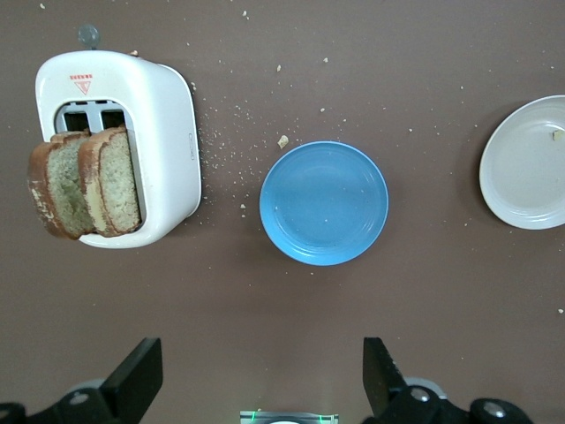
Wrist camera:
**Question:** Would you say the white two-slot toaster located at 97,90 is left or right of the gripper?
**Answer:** Confirmed: left.

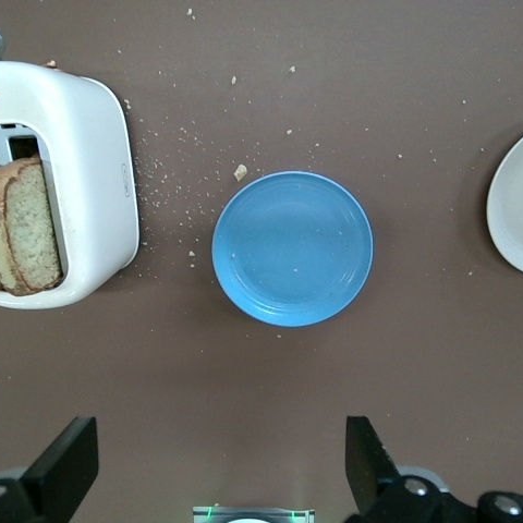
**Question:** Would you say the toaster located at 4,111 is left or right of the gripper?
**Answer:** Confirmed: left.

